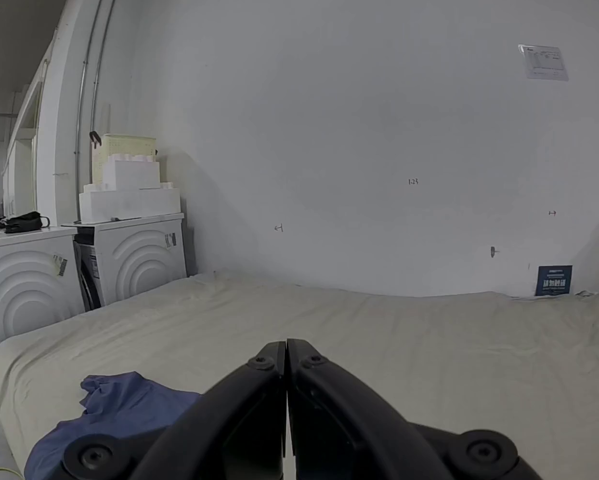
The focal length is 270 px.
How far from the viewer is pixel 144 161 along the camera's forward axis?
51.11 inches

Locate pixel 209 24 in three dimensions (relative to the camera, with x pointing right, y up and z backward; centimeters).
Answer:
(-59.0, 141.0, -136.2)

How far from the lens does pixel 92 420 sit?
1.149ft

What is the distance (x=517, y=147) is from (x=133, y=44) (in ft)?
9.447

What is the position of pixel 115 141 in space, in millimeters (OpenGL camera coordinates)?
(-1050, 547, -1258)

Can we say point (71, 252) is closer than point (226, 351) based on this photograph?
No

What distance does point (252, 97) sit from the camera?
4.301 ft

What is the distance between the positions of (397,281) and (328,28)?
4.063ft

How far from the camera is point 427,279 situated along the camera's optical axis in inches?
42.23

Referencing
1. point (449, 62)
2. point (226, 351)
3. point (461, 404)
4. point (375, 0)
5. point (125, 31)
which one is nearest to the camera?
point (461, 404)

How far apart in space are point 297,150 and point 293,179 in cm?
14.0

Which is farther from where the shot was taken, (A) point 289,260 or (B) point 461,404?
(A) point 289,260

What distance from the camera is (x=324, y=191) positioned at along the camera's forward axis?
1.226 meters

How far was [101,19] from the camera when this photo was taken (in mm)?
1372

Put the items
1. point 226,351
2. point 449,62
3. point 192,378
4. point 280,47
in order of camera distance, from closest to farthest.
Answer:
point 192,378 → point 226,351 → point 449,62 → point 280,47

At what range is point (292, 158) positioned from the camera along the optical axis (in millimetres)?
1270

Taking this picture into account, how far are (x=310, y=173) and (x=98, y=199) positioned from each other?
3.346 feet

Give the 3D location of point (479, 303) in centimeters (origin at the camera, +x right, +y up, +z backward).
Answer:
(67.3, -24.4, -86.7)

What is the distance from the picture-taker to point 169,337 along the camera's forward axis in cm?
74.1

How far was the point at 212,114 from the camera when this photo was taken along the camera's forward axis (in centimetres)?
144.7

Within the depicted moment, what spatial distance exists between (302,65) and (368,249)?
37.03 inches

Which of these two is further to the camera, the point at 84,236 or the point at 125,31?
the point at 125,31

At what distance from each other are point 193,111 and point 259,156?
2.043ft
